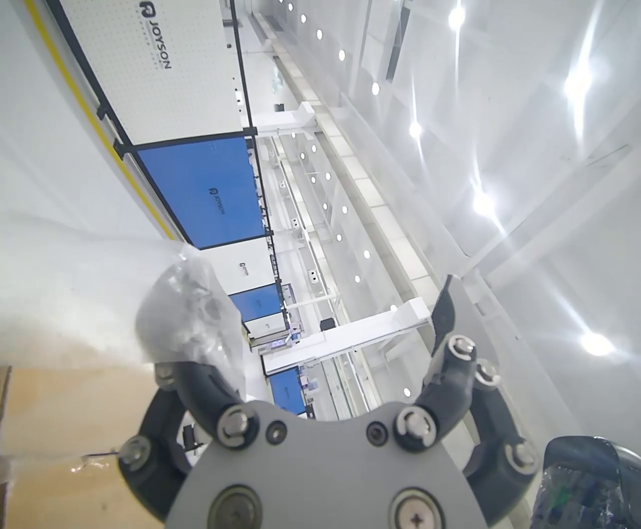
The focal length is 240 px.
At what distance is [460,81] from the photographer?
483.4 cm

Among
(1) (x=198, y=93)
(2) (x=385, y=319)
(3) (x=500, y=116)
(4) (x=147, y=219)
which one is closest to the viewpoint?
(1) (x=198, y=93)

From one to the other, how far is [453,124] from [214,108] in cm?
537.2

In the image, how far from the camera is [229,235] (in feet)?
10.481

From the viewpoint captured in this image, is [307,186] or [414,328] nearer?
[414,328]

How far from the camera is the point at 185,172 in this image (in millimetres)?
2300

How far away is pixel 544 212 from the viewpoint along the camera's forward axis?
4153 millimetres

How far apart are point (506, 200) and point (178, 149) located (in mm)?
5623

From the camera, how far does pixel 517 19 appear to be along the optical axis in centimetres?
355.2

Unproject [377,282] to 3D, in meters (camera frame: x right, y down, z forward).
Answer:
(1.727, 0.622, 8.169)

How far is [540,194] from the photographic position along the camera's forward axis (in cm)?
414.0

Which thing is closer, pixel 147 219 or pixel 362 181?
pixel 147 219

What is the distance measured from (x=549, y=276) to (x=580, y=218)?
1198mm

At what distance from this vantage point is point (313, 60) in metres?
8.832

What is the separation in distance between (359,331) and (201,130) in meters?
5.682

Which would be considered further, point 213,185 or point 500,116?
point 500,116

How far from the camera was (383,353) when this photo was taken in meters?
8.050

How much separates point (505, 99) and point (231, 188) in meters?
5.161

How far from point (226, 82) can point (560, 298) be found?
6.019 m

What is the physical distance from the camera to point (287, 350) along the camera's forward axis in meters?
6.208

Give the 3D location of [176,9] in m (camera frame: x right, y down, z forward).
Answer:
(-0.977, -1.637, 1.382)

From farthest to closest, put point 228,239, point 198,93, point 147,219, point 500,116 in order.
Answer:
point 500,116 → point 228,239 → point 147,219 → point 198,93

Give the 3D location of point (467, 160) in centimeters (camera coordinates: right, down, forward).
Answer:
(310.9, -230.4, 519.4)
